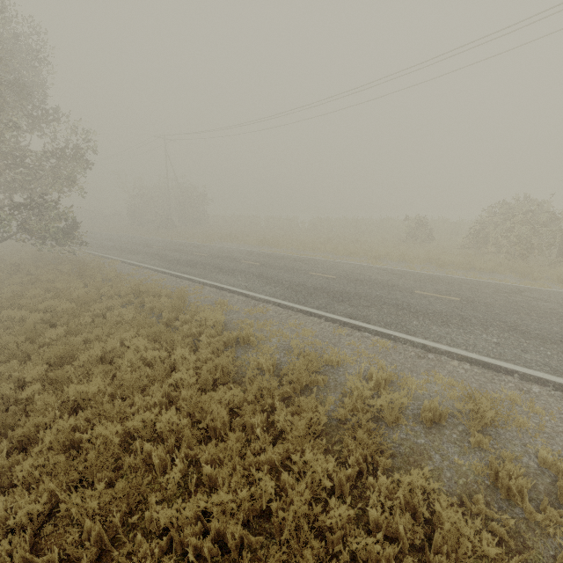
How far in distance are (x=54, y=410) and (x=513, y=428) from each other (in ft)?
27.9

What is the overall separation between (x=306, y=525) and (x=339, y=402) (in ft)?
8.04

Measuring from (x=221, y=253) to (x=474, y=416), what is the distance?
17.3 meters

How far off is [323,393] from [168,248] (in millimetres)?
20024

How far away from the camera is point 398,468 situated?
4355mm

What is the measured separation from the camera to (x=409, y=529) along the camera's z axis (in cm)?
346

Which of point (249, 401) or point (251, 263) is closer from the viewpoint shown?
point (249, 401)

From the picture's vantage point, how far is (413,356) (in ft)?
23.3

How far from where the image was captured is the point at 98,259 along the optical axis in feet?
66.4

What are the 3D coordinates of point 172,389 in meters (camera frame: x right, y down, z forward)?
(-2.35, 2.33, 6.09)

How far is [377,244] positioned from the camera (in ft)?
74.2

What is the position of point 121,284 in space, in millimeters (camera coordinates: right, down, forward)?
(-7404, 143, 13055)

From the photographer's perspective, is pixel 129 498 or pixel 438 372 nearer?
pixel 129 498

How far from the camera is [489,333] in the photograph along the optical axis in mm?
7609

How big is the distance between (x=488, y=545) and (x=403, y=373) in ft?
11.0

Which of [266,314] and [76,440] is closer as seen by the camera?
[76,440]

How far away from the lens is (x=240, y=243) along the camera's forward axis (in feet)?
84.2

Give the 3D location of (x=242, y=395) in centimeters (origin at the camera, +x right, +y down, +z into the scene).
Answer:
(-81, 234, 579)

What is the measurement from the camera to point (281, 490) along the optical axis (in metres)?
4.12

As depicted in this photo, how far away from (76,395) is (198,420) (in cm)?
253

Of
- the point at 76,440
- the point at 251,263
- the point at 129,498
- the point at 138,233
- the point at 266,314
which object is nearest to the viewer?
the point at 129,498

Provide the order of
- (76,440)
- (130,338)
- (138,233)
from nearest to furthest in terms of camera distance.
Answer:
(76,440) → (130,338) → (138,233)
